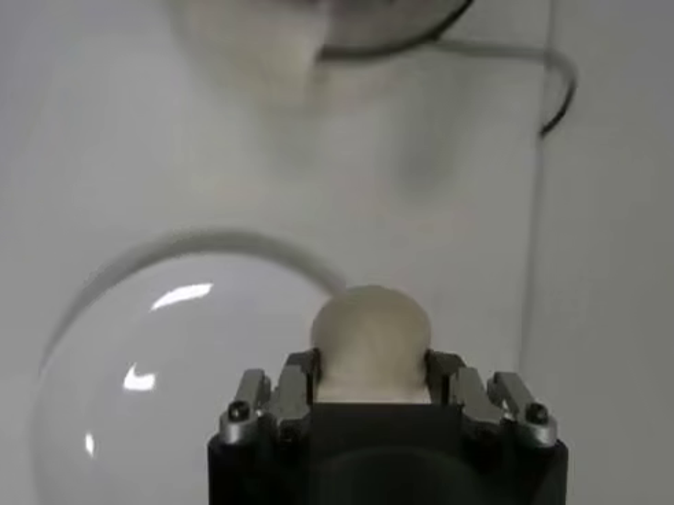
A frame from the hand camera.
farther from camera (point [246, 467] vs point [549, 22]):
point [549, 22]
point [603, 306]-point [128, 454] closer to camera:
point [128, 454]
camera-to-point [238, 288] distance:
38.7 cm
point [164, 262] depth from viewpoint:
37.2 cm
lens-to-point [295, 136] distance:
39.9 cm
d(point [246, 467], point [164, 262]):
27.0 cm
